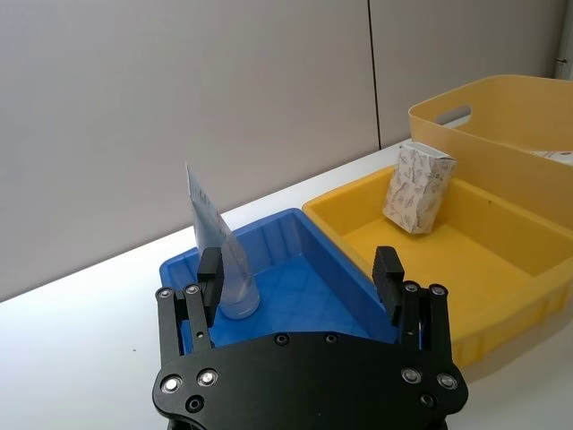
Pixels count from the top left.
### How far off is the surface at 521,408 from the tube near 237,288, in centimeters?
24.0 centimeters

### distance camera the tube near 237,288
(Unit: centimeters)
31.6 centimeters

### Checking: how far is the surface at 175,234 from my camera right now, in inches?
20.8 inches

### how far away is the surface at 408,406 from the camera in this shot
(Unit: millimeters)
101 millimeters

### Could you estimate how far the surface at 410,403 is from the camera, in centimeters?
10.2 centimeters

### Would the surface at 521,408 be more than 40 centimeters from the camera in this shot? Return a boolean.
False

